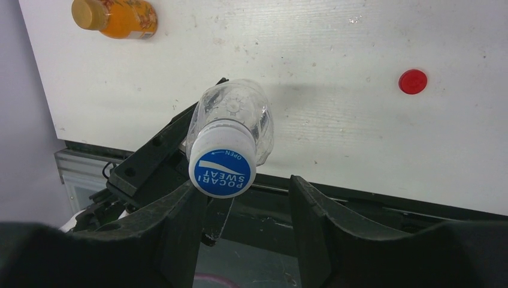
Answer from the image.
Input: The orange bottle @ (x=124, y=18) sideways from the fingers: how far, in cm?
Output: Left: 19 cm.
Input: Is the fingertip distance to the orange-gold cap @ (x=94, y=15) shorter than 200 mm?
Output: No.
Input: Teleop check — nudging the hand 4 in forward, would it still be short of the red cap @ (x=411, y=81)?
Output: Yes.
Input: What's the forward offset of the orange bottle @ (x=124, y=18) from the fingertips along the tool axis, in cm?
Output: Approx. 31 cm.
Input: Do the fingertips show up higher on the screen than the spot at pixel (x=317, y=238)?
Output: Yes.
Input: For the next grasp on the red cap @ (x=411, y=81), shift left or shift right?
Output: Right.
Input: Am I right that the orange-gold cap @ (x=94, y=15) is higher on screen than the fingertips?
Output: Yes.
